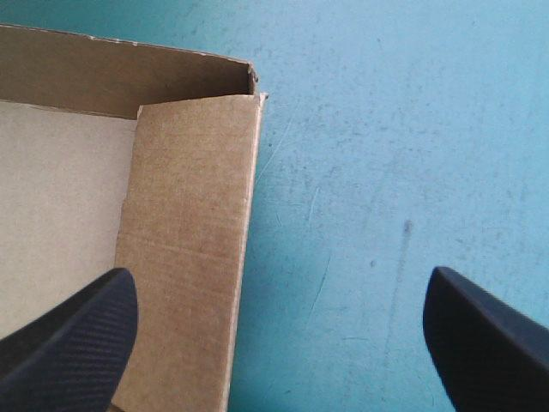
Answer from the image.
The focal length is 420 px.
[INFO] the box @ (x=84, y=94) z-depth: 27.8 cm.
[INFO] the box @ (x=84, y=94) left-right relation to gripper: Left.
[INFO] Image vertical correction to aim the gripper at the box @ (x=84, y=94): Up.
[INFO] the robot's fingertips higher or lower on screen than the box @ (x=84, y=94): Lower.
